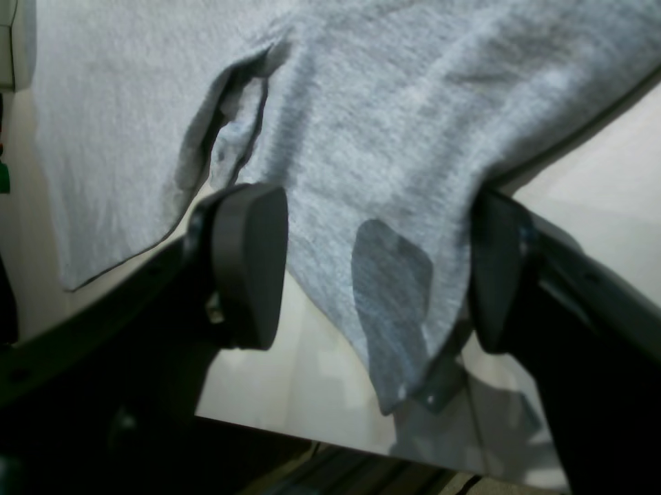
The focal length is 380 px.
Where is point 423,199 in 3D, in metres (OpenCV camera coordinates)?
(0.032, -0.017, 0.126)

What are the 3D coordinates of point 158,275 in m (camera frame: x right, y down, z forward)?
(-0.032, 0.005, 0.075)

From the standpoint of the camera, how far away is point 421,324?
0.439 ft

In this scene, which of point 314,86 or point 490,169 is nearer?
point 490,169

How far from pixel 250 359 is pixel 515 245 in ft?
0.60

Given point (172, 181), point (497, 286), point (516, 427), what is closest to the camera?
point (497, 286)

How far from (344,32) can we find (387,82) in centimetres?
2.9

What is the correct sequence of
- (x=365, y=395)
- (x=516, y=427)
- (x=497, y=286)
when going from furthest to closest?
1. (x=365, y=395)
2. (x=516, y=427)
3. (x=497, y=286)

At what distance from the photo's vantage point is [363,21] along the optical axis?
0.469 feet

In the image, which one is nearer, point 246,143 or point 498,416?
point 498,416

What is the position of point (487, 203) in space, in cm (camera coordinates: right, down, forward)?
(3.9, -1.1, 9.1)

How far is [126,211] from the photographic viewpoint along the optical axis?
0.34 meters

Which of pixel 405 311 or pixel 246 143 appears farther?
pixel 246 143

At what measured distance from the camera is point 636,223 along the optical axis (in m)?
0.09

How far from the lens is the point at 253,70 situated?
19.2 centimetres

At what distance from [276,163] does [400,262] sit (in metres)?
0.08

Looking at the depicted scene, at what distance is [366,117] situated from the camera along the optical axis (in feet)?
0.49

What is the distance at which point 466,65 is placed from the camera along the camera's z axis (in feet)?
0.37

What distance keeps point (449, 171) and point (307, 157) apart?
8.0cm

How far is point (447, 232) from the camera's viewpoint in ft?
0.34

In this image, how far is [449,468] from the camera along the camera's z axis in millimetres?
138

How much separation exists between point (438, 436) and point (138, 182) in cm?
28.9
